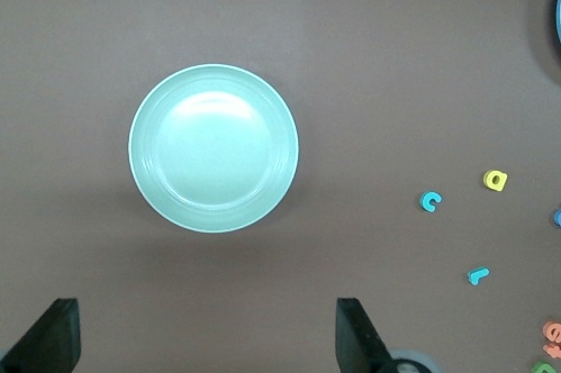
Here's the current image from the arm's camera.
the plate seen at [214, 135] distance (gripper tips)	14in
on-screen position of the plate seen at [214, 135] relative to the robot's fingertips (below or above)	above
